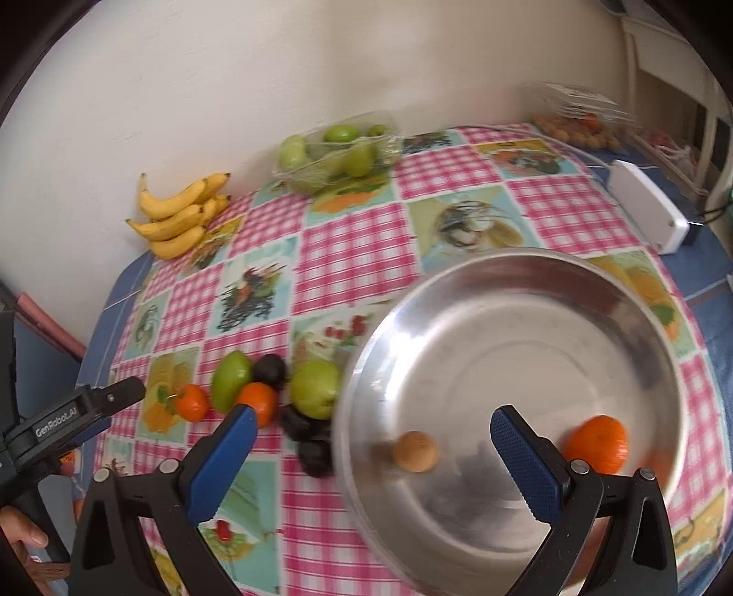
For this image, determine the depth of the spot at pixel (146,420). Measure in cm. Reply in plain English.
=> Approximately 25.6 cm.
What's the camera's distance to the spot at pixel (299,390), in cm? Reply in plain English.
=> 17.6 cm, roughly.
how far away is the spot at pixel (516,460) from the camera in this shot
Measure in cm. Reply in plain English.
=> The spot at pixel (516,460) sits about 8.2 cm away.
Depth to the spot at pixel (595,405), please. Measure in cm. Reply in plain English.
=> It's about 14.1 cm away.
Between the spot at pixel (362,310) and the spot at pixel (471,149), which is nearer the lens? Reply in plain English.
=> That would be the spot at pixel (362,310).
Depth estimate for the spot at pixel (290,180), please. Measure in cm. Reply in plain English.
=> About 34.1 cm from the camera.
